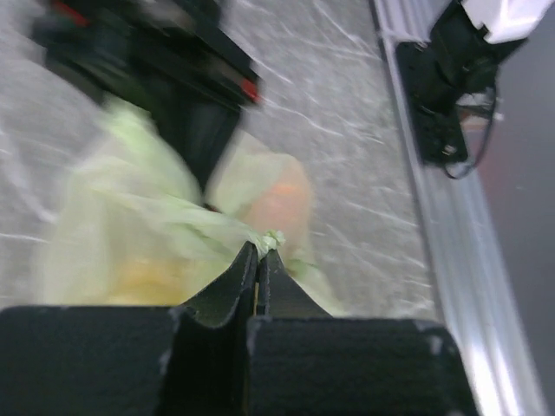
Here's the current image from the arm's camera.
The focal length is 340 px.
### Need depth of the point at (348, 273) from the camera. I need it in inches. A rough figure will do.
16 in

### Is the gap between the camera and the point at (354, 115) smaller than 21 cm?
no

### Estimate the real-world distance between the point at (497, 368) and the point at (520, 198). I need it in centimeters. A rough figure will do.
22 cm

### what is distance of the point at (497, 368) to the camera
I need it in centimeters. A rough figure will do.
38 cm

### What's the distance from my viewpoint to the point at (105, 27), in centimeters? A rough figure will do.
13 cm

